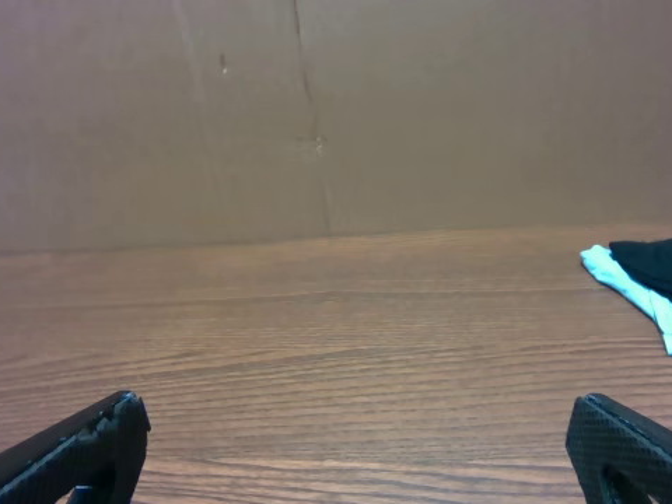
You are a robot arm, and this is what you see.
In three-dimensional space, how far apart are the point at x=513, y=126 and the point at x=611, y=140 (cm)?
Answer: 12.1 cm
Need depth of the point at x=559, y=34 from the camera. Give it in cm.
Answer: 49.6 cm
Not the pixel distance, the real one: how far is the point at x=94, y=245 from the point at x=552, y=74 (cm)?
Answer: 67.9 cm
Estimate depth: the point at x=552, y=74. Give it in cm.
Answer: 51.4 cm
